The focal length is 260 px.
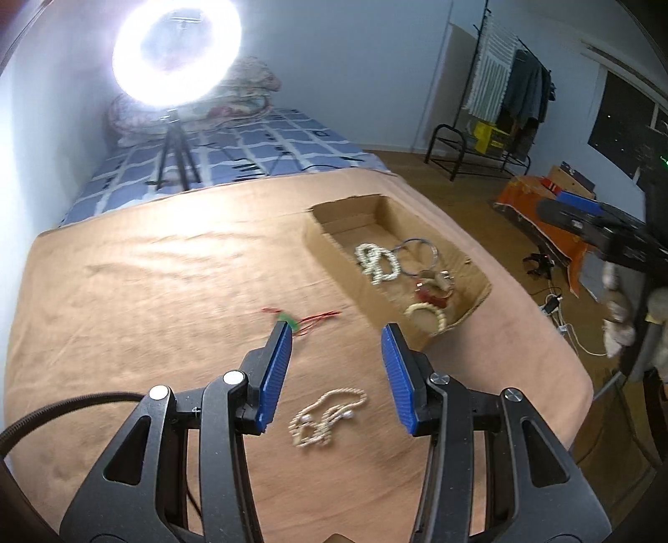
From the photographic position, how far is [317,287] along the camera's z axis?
35.1cm

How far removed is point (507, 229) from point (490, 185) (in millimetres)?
794

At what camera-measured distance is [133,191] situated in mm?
480

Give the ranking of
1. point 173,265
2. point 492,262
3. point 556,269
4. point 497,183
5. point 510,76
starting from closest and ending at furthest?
point 173,265 → point 492,262 → point 556,269 → point 510,76 → point 497,183

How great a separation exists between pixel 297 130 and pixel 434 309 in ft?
3.157

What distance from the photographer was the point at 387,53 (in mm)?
1351

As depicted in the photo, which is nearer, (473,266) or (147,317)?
(147,317)

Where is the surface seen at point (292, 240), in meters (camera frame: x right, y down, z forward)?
(-0.068, -0.039, 0.416)

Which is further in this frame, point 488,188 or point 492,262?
point 488,188

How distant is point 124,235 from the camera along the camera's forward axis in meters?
0.353

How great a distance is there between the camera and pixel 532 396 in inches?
10.07

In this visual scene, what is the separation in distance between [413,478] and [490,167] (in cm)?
309.4

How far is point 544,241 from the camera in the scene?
126.3 centimetres

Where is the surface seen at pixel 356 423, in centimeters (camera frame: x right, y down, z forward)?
(2.3, 16.1, 22.5)

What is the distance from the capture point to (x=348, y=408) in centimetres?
23.5

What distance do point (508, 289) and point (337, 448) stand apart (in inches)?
16.62

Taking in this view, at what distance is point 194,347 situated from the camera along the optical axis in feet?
0.828

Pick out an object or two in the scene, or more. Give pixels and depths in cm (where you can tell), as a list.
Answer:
- cream bead bracelet [426, 312]
- open cardboard box [326, 245]: 34.3 cm
- beige cord necklace [328, 417]
- red-strap watch [433, 287]
- white pearl necklace [377, 263]
